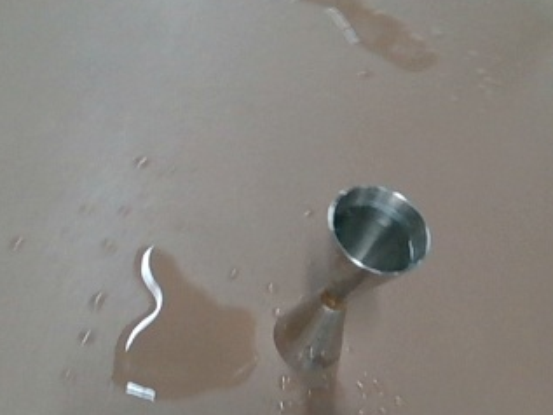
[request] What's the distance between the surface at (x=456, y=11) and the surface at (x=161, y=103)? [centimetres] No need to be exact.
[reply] Somewhere around 32 cm.
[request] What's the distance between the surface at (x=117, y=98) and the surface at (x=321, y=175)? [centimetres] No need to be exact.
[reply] Somewhere around 15 cm.
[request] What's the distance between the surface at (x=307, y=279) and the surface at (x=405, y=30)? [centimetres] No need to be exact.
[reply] Somewhere around 29 cm.
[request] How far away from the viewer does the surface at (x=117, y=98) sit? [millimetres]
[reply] Maybe 472 mm.
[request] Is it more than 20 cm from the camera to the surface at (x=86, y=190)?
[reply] Yes
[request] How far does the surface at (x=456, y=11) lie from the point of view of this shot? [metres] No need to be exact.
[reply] I'd estimate 0.64 m.
